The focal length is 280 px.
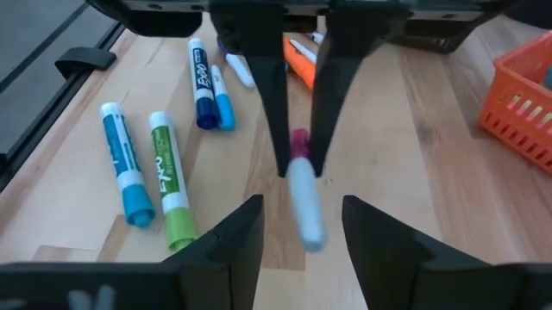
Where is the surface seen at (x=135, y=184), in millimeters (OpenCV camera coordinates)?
(-98, 20, 192)

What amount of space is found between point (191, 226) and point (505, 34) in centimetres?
37.8

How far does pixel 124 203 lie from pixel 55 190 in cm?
7.0

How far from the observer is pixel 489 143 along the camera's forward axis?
22.1 cm

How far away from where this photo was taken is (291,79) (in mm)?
273

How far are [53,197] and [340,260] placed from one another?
0.21 metres

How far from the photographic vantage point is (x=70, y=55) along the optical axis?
293 mm

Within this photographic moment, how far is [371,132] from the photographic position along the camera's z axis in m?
0.23

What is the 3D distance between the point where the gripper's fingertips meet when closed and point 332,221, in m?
0.09

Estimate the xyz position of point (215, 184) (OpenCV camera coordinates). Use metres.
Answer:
(-0.046, 0.021, 0.207)

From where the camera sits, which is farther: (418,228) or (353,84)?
(353,84)

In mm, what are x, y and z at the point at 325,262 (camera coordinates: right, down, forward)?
(30, 66, 172)

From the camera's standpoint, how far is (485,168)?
20.8 centimetres

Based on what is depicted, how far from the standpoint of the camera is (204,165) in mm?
217

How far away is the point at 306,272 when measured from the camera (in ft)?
0.55

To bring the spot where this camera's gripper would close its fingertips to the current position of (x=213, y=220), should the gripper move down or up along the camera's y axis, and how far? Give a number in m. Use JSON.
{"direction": "down", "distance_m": 0.025}

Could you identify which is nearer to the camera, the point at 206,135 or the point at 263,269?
the point at 263,269

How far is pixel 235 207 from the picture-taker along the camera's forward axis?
0.20m

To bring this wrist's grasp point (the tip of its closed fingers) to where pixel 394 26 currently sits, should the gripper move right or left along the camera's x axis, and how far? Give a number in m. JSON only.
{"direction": "right", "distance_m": 0.037}

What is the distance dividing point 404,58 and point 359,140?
0.13 m

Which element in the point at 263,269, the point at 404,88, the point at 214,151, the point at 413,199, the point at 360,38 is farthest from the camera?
the point at 404,88

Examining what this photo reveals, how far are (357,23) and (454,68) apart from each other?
0.22m

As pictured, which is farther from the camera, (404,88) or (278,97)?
(404,88)

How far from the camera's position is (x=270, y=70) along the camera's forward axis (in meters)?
0.12

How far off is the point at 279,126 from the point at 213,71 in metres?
0.17

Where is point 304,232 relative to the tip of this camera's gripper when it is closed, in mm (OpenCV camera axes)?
(-2, 7, -15)

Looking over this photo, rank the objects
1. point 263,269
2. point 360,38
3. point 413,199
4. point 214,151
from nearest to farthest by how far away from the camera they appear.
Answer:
1. point 360,38
2. point 263,269
3. point 413,199
4. point 214,151
